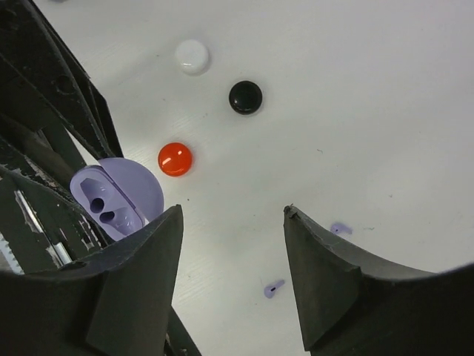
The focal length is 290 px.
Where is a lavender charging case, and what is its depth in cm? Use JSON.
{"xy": [121, 194], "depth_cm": 15.5}
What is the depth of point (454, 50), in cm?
44.0
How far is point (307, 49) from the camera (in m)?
0.44
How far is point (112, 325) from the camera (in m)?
0.07
